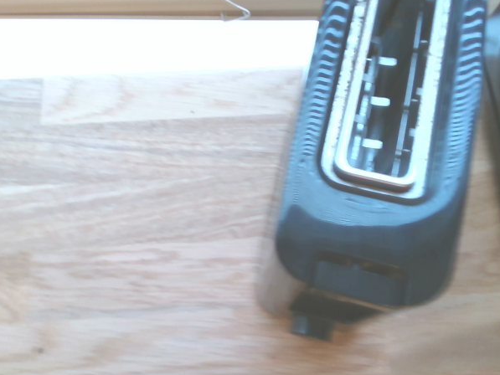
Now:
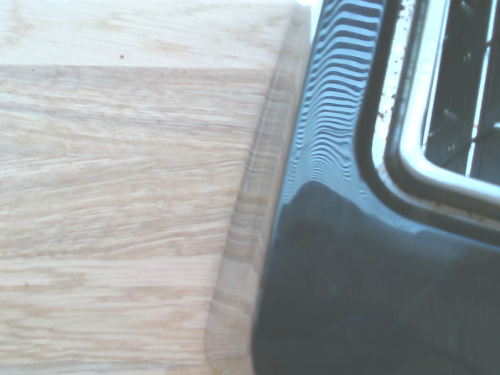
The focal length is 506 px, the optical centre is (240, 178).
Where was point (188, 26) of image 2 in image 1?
[233, 88]
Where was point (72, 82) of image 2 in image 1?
[161, 130]
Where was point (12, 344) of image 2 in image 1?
[136, 296]
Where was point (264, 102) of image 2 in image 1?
[286, 135]
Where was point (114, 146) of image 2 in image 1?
[190, 170]
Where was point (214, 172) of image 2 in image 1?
[256, 184]
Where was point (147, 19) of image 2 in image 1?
[207, 86]
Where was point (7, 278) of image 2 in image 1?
[130, 255]
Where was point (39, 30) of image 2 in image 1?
[138, 98]
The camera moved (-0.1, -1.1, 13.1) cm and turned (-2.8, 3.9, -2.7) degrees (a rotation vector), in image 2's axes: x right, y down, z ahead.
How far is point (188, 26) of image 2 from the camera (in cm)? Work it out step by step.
Match in image 1: (233, 88)
Lens distortion: small
Without the rotation = (233, 88) rotated by (2.8, -3.9, 2.7) degrees = (203, 61)
Parallax in y = 61 - 26 = 35 px
Pixels from centre = 61 - 178 = -117 px
Depth = (focal length * move down - pixels from centre * move ahead) / parallax = (506 * (-1.1) - (-117) * 13.1) / 35 = (-556.6 - (-1532.7)) / 35 = 976.1 / 35 = 27.9 cm
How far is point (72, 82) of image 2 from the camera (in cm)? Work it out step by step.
Match in image 1: (161, 130)
Lens distortion: small
Without the rotation = (161, 130) rotated by (2.8, -3.9, 2.7) degrees = (128, 100)
Parallax in x = 128 - 72 = 56 px
Pixels from centre = 128 - 240 = -112 px
Depth = (focal length * move right - pixels from centre * move ahead) / parallax = (506 * (-0.1) - (-112) * 13.1) / 56 = (-50.6 - (-1467.2)) / 56 = 1416.6 / 56 = 25.3 cm
